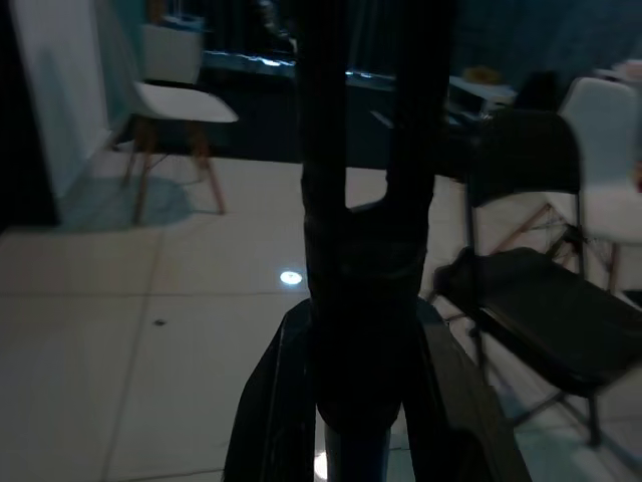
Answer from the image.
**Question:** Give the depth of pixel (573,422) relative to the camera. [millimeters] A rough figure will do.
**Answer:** 1004

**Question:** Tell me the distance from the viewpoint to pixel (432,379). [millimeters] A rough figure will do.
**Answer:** 70

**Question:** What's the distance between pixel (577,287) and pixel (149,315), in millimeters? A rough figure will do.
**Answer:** 1045

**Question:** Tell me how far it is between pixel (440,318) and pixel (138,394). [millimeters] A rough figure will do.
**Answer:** 951

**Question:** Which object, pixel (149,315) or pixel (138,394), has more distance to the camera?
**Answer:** pixel (149,315)

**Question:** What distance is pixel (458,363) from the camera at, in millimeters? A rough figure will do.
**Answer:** 74

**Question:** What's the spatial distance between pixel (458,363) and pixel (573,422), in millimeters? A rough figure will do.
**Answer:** 1208

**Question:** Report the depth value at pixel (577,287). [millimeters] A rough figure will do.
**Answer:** 909

